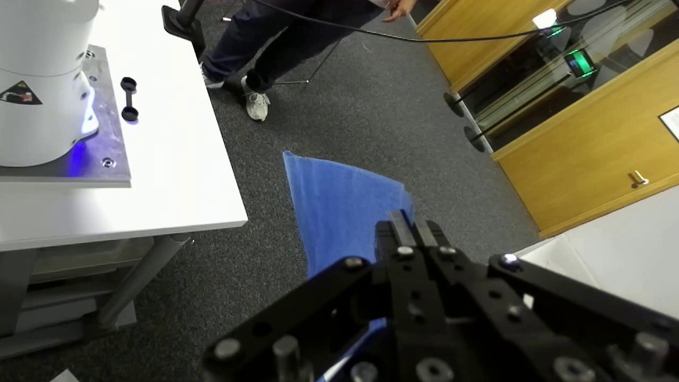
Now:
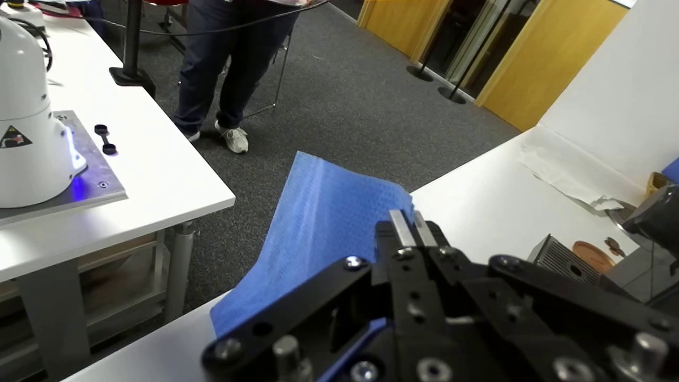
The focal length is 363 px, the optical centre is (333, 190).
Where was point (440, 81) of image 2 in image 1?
[469, 120]
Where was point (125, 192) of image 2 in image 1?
[129, 180]
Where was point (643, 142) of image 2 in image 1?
[656, 302]
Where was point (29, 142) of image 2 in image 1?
[39, 102]
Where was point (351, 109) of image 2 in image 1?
[378, 115]
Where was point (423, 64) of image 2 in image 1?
[461, 98]
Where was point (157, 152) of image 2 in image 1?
[181, 134]
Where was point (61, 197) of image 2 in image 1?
[55, 165]
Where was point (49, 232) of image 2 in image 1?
[22, 207]
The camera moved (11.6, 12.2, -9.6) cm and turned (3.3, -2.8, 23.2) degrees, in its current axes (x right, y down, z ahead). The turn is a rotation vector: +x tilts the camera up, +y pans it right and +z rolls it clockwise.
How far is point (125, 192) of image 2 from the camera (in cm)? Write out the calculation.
In image 1: (129, 180)
Lens distortion: small
With the camera's turn undone = (129, 180) rotated by (-3.3, 2.8, -23.2) degrees = (166, 277)
Disparity in y = 277 - 192 = 85 px
Pixels from centre = 277 - 190 = 87 px
Depth = (focal length × move down - pixels from centre × move ahead) / disparity = (363 × 12.2 - 87 × (-9.6)) / 85 = (4428.6 - (-835.2)) / 85 = 5263.8 / 85 = 61.9 cm
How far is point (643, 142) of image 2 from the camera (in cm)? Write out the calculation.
In image 1: (656, 302)
Lens distortion: small
With the camera's turn undone = (656, 302) rotated by (-3.3, 2.8, -23.2) degrees = (716, 182)
Disparity in x = 716 - 643 = 73 px
Pixels from centre = 716 - 333 = 383 px
Depth = (focal length × move right - pixels from centre × move ahead) / disparity = (363 × 11.6 - 383 × (-9.6)) / 73 = (4210.8 - (-3676.8)) / 73 = 7887.6 / 73 = 108.0 cm
